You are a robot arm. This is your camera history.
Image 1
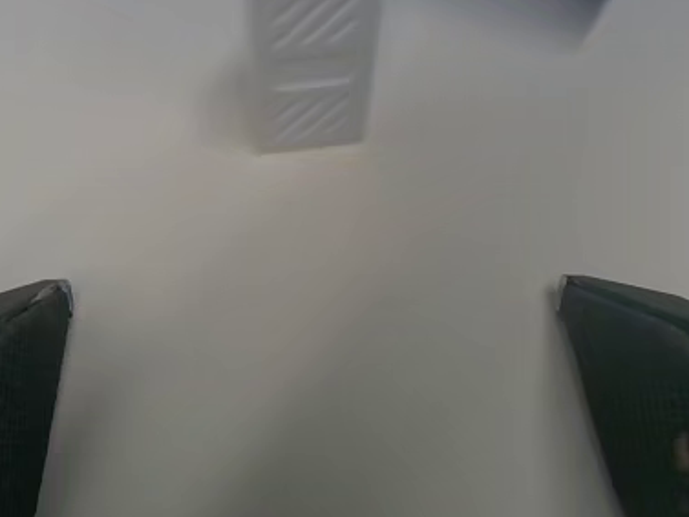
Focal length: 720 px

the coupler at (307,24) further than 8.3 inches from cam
Nope.

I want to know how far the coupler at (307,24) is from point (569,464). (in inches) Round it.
~3 inches.

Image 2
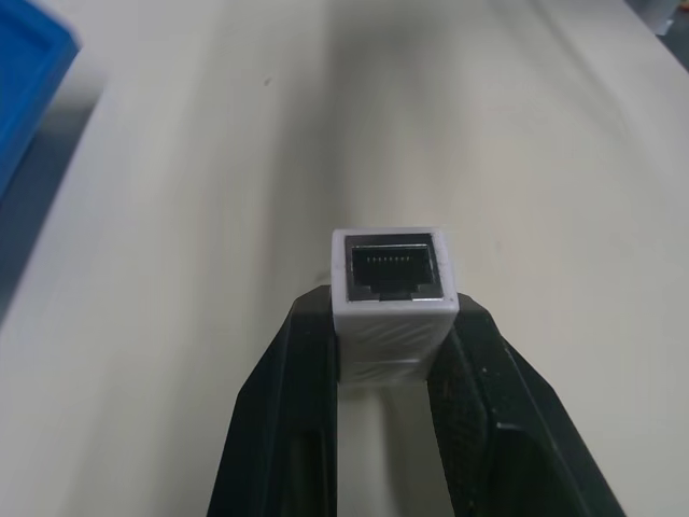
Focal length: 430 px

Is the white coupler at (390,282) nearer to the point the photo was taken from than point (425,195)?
Yep.

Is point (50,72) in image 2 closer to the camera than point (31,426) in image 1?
Nope.

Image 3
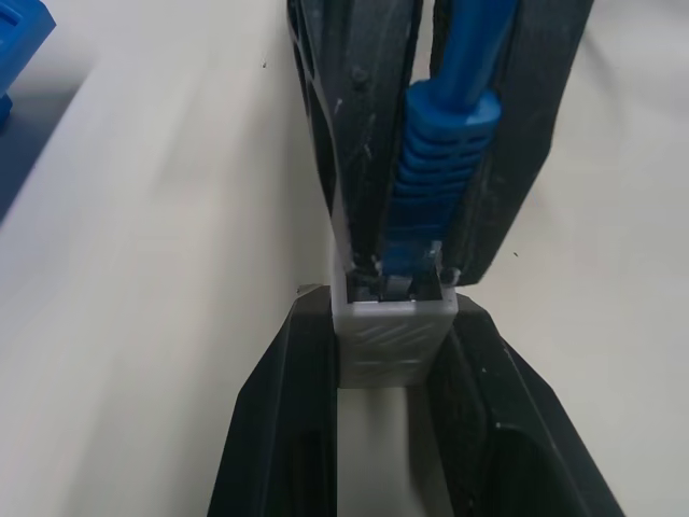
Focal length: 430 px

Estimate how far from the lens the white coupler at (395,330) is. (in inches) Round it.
~3 inches.

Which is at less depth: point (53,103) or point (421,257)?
Point (421,257).

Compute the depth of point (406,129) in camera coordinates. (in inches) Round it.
~2 inches.

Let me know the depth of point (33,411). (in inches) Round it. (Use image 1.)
~3 inches.

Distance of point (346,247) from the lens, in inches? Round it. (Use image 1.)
~4 inches.

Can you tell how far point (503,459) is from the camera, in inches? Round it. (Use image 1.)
~4 inches.

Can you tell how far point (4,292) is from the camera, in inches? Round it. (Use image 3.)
~5 inches.

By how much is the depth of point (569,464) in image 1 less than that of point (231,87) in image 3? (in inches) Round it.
3 inches.

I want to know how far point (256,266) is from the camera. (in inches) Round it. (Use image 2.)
~5 inches.

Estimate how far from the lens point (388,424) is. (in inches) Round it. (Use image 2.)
~4 inches.

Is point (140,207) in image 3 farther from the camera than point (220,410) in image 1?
Yep.

